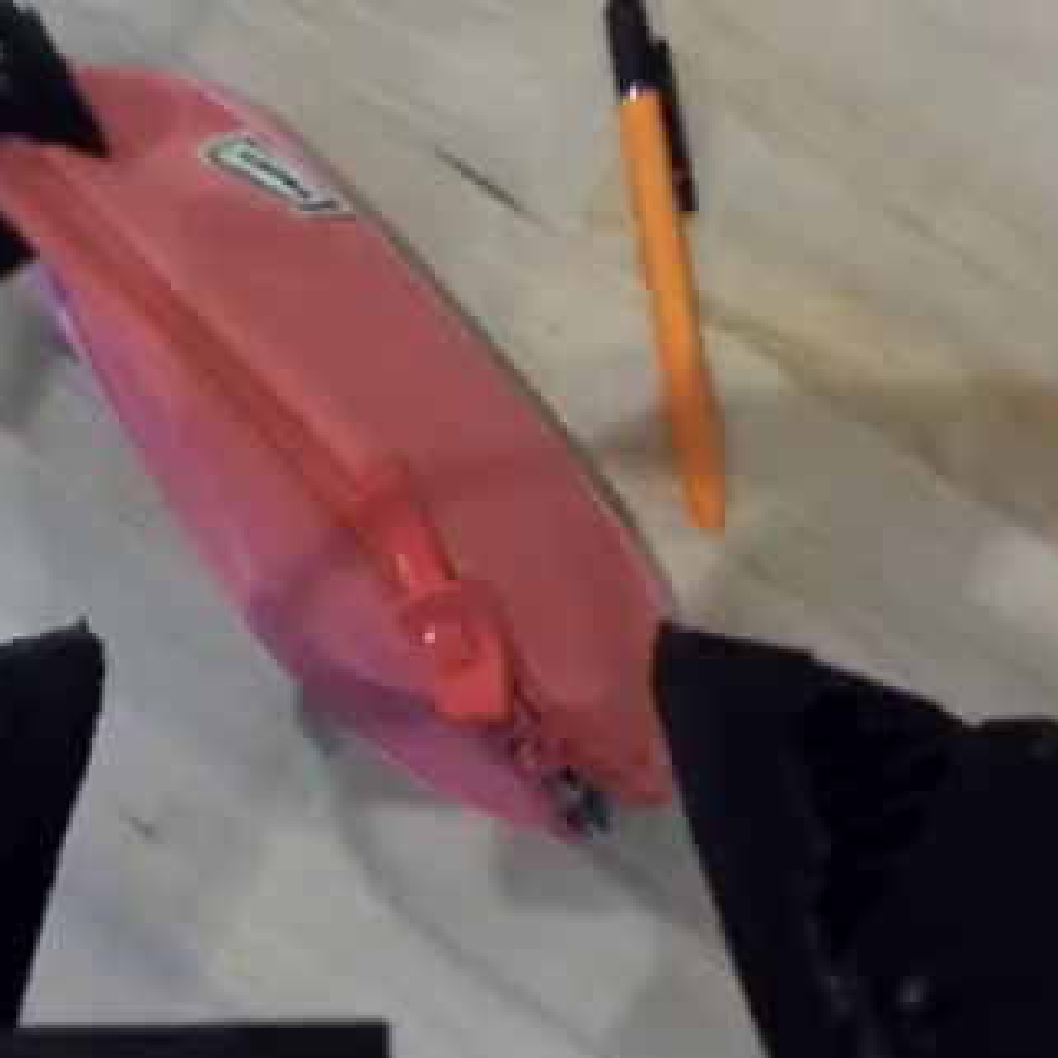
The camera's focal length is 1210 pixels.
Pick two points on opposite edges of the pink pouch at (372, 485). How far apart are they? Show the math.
Physical size ≈ 18.9 cm
Edges: (96, 117), (604, 795)
Size in the image = √((604 − 96)² + (795 − 117)²) = 847 px
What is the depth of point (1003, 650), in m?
0.304
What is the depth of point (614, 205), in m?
0.316
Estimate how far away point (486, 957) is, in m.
0.342
